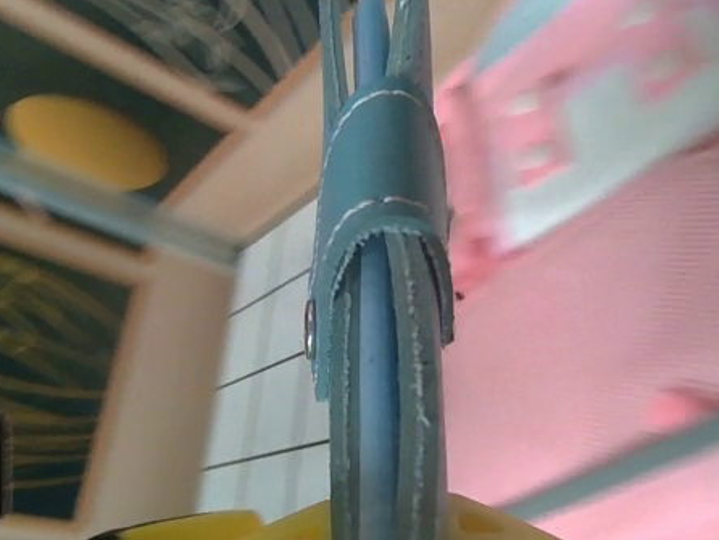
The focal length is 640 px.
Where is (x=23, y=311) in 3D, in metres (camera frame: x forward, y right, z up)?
(0.771, -0.405, -0.051)

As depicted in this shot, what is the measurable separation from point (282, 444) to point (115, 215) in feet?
1.394

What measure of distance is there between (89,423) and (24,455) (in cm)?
7.7

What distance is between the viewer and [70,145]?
785 mm

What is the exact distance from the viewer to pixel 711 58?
22.0 centimetres

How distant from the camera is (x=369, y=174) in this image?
0.078m

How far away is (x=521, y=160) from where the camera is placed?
278 mm

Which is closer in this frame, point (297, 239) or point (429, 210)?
point (429, 210)

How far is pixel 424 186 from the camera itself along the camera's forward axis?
0.077 m

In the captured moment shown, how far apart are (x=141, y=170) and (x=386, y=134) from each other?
2.597 ft

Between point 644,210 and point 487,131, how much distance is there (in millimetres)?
120

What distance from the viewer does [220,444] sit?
29.25 inches

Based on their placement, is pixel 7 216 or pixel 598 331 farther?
pixel 7 216

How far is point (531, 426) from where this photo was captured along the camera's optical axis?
9.23 inches

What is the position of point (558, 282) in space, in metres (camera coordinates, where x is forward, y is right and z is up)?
(0.239, 0.075, -0.005)

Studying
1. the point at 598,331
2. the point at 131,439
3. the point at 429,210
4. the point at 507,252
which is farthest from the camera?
the point at 131,439

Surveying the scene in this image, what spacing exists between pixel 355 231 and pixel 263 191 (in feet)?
2.508

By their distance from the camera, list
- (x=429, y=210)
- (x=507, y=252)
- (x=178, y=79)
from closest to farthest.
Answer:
(x=429, y=210) → (x=507, y=252) → (x=178, y=79)

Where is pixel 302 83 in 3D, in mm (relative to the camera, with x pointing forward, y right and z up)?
(652, -57, 188)

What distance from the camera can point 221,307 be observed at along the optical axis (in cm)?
93.1

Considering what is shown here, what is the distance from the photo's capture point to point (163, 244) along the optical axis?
0.905 metres

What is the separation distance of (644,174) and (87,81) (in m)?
0.624

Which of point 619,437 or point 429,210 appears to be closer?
point 429,210
